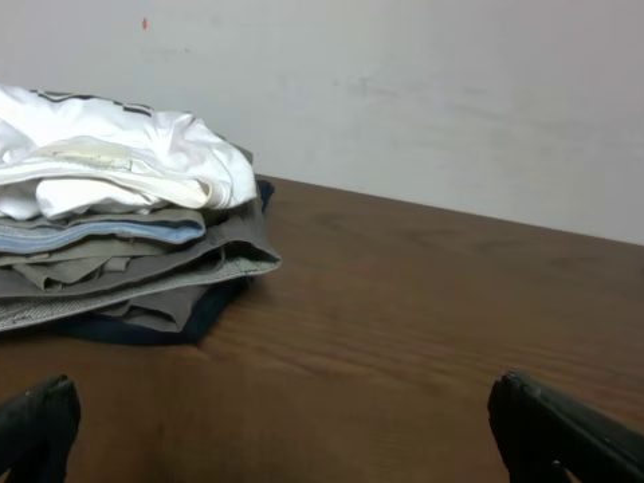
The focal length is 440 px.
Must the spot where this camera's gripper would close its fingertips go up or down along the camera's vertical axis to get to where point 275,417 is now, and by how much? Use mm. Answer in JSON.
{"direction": "down", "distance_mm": 82}

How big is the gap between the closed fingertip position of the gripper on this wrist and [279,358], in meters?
0.24

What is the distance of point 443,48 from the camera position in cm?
54.3

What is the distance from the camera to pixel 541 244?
2.043ft

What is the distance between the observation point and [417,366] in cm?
35.8

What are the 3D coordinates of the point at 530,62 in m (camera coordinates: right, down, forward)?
(0.256, -0.221, 0.557)

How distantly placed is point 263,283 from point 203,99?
29.2 cm

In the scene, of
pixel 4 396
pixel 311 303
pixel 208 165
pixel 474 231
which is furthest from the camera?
pixel 474 231

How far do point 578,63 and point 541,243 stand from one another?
0.23 meters

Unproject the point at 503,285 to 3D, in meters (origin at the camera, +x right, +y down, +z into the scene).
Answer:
(0.202, 0.049, 0.504)

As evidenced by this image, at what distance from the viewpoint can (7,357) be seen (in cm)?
27.0

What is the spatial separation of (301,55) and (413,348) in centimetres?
37.4

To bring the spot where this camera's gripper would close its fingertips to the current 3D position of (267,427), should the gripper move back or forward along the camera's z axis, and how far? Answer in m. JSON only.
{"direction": "forward", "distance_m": 0.182}

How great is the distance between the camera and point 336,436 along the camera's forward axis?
283mm

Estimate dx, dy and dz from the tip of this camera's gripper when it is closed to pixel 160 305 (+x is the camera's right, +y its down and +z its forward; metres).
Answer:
(-0.098, 0.008, 0.184)

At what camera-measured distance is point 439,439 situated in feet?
0.99

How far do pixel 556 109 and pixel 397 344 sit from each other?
1.349ft

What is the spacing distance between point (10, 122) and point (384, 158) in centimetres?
44.1

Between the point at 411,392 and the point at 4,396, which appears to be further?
the point at 411,392

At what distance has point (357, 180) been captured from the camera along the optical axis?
62.9 cm

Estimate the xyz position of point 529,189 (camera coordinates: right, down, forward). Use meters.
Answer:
(0.295, -0.074, 0.648)

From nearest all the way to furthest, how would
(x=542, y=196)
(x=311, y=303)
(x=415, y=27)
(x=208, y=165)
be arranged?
(x=208, y=165)
(x=311, y=303)
(x=415, y=27)
(x=542, y=196)

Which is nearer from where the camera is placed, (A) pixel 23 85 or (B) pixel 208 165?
(B) pixel 208 165

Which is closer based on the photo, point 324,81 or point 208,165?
point 208,165

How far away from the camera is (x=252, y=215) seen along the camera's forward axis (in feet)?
1.18

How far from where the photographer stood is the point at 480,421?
324 mm

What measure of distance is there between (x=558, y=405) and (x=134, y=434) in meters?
0.24
